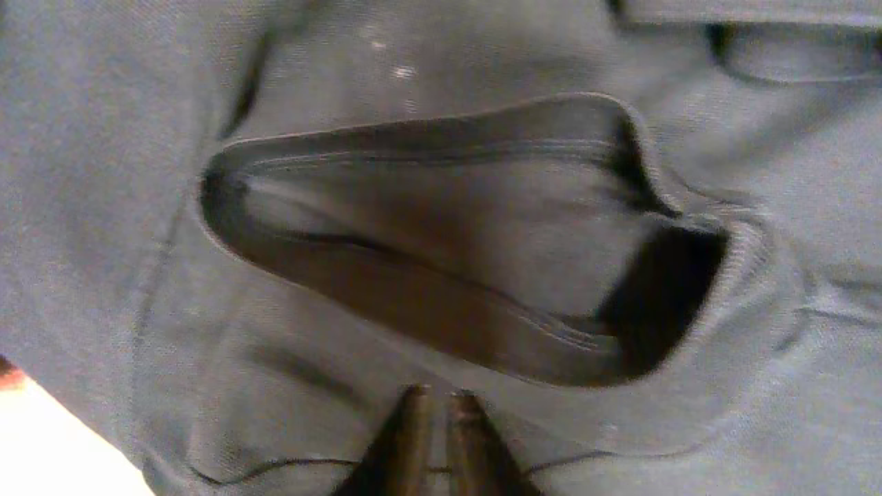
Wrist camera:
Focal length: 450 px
[INFO] gripper lateral delta to the grey garment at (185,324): 8.4 cm to the left.
[INFO] depth at the grey garment: 14.6 cm.
